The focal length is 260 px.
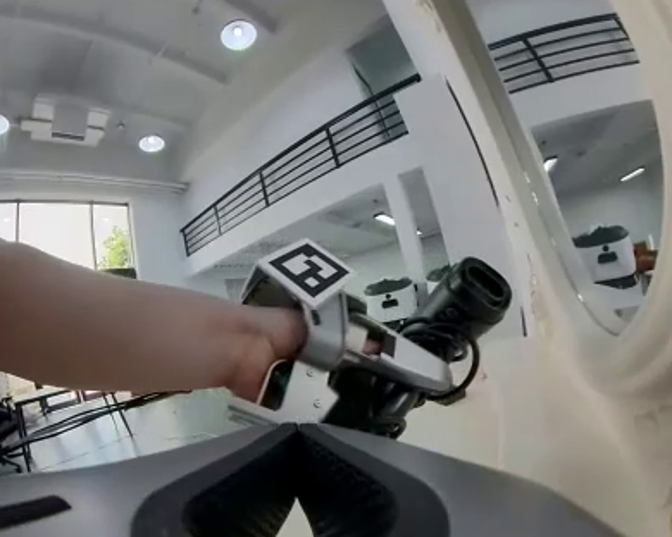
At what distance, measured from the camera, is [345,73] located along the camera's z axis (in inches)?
152.02

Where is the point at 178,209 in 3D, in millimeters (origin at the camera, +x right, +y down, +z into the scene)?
(-4027, -1655, 5998)

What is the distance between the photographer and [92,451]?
1.60 meters

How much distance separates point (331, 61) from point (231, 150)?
259.7 centimetres

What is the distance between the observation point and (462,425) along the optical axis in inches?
16.69

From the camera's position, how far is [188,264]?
19.115 feet

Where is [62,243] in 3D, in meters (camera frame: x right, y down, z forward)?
(-5.613, -0.731, 3.712)

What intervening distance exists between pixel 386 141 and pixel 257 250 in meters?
3.23

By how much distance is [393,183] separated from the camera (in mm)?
3350

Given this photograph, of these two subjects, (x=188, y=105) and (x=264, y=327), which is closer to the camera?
(x=264, y=327)

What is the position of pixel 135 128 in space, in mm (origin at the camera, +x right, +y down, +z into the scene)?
(-4379, -3383, 4587)

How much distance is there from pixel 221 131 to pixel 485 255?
5.93 m

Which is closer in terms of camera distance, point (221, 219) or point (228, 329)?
point (228, 329)

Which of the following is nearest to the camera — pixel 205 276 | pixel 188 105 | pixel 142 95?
pixel 142 95

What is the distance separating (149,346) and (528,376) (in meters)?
0.55

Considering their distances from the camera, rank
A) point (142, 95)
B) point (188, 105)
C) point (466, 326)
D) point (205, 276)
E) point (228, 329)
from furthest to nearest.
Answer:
point (205, 276), point (188, 105), point (142, 95), point (466, 326), point (228, 329)

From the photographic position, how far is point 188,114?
5.02 m

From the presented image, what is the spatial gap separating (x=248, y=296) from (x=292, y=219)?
13.691 ft

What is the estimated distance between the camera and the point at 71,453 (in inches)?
59.12

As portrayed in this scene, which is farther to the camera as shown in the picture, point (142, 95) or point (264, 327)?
point (142, 95)

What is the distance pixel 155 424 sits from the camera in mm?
2381

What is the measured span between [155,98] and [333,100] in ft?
12.16

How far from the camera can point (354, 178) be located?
3.67 metres
